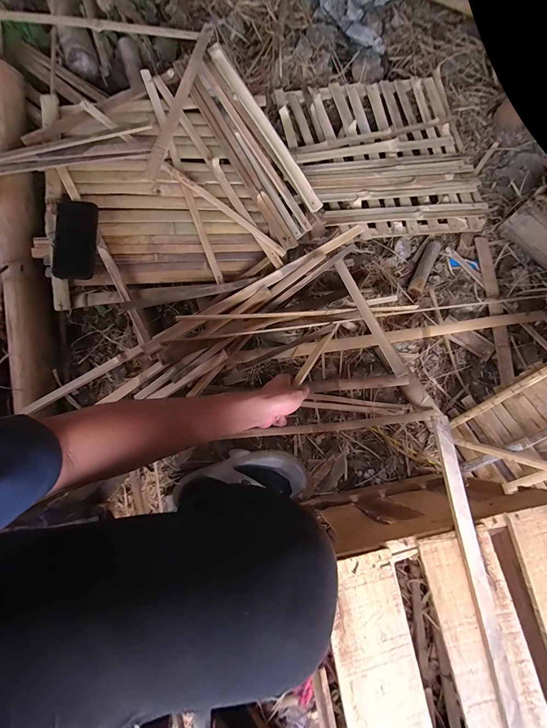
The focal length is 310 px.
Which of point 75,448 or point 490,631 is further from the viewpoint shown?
point 490,631

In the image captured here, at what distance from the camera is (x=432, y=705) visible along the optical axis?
608mm

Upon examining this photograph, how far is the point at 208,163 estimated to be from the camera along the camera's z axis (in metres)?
0.71

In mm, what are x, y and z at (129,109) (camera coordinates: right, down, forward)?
(-326, -577, 696)

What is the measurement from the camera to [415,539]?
1.220ft

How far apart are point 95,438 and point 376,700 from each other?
16.11 inches

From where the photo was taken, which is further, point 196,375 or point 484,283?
point 484,283

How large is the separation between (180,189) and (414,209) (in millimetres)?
588

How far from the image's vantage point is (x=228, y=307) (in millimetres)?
654

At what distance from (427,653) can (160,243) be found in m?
1.03

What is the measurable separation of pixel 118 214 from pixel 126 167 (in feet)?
0.33

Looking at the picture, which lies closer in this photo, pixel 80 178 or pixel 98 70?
pixel 80 178

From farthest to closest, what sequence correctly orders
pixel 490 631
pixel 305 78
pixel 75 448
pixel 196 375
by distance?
pixel 305 78
pixel 196 375
pixel 490 631
pixel 75 448

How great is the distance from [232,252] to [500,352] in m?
0.69

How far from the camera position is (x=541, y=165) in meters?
0.86

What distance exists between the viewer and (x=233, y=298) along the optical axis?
654 millimetres

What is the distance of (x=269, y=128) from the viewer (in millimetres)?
710

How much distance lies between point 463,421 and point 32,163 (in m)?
1.07

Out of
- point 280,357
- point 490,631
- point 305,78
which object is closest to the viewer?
point 490,631

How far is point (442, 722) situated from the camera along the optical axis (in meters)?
0.61

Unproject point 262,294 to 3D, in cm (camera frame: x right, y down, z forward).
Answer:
(-2.4, -15.0, 65.9)

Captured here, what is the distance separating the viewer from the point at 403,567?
665 millimetres

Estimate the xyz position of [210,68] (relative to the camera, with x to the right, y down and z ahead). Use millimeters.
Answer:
(-150, -707, 733)
